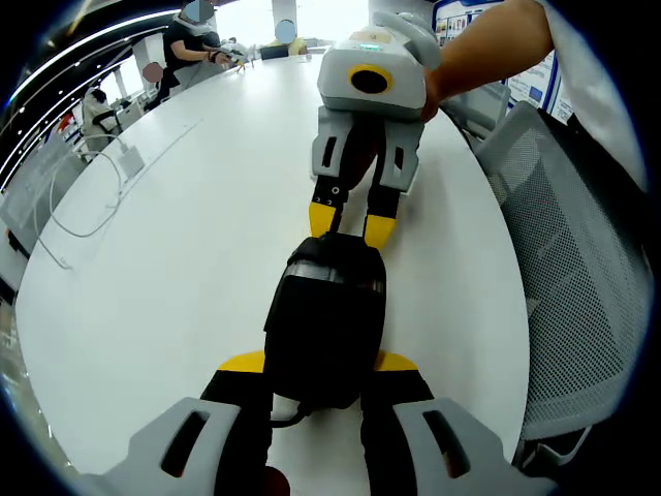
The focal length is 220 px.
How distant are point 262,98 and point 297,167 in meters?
0.372

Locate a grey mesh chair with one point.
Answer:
(578,270)

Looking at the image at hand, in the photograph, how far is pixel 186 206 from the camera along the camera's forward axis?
0.232 m

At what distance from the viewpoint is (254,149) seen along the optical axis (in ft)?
0.971

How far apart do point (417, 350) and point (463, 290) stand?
75mm

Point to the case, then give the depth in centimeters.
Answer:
(325, 328), 7.0 centimeters

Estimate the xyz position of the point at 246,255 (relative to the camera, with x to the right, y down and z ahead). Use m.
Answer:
(-0.073, 0.004, 0.195)

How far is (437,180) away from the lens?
0.837ft

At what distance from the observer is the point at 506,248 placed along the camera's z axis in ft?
0.653

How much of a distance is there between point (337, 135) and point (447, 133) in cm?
33.5

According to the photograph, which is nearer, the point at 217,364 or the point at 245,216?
the point at 217,364

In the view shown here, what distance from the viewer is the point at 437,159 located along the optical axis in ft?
0.930

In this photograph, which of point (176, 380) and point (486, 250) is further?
point (486, 250)

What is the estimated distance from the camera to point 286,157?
0.278 m

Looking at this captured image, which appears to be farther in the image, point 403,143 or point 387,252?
point 387,252

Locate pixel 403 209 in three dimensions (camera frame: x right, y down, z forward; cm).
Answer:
(8.5, -4.6, 22.6)

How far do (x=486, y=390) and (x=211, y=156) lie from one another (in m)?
0.459

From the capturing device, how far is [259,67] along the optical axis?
32.92 inches

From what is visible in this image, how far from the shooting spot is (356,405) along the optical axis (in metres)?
0.120
